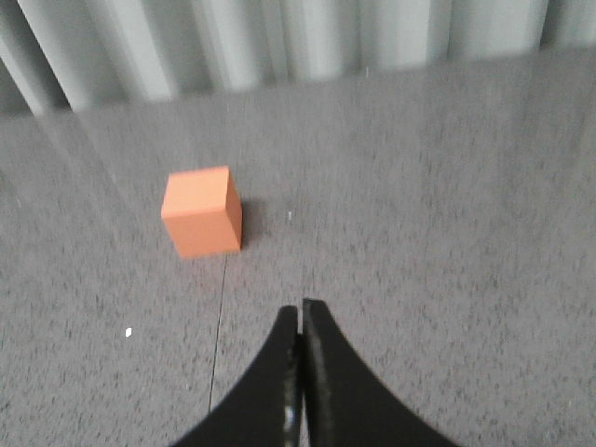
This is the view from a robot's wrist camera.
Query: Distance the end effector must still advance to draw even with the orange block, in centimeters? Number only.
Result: 29.3
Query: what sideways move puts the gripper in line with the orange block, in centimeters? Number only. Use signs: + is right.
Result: -9.0
